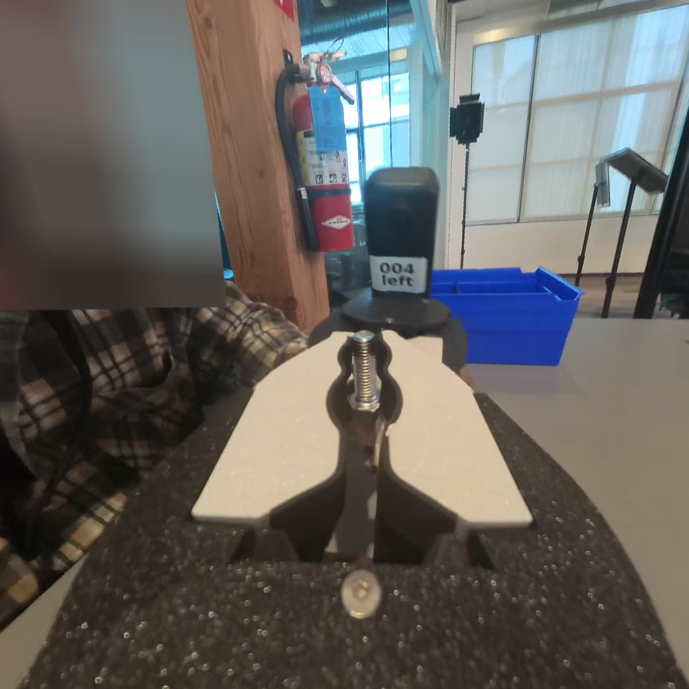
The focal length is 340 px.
distance point (297, 301) and the bolt at (364, 371)
a) 332 millimeters b) 691 millimeters
b

quick q: the bolt at (364, 371) under 200 millimeters from the cam?
a) Yes b) No
a

Taking depth into account, what's the distance between point (255, 462) and point (373, 447)?
a) 429 millimeters b) 273 millimeters c) 673 millimeters d) 174 millimeters
d

What's the distance to point (272, 376) from the camera position?
a) 59 millimeters b) 34 millimeters c) 102 millimeters
c

Distance, point (272, 376) to point (604, 535)?
a) 86 millimeters b) 18 millimeters c) 40 millimeters
a

